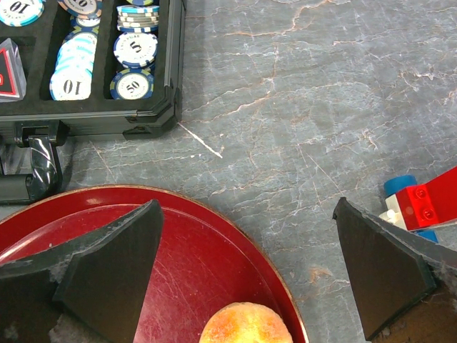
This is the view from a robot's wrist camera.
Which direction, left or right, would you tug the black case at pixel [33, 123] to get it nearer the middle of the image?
right
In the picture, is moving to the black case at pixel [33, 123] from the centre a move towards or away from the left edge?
towards
